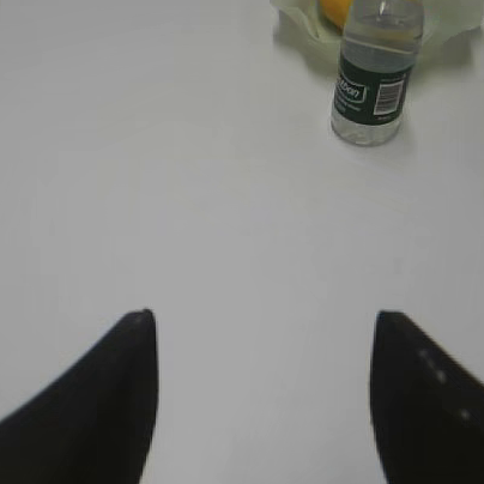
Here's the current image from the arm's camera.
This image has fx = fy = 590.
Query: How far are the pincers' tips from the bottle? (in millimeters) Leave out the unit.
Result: 349
